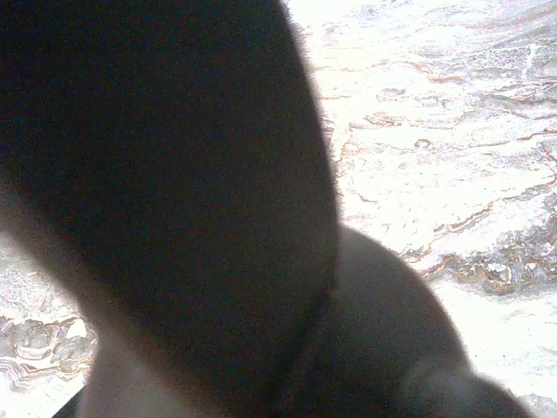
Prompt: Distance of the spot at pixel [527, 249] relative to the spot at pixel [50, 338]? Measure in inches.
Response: The distance is about 16.7 in.

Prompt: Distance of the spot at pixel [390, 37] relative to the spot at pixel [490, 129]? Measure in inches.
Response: The distance is about 7.2 in.

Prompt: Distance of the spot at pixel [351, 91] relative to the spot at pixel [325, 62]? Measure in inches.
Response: The distance is about 2.7 in.

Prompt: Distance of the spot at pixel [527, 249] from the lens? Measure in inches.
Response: It's about 10.0 in away.

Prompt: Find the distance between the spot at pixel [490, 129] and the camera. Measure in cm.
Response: Approximately 31.5 cm.

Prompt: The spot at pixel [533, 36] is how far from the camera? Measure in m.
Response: The depth is 0.359 m.

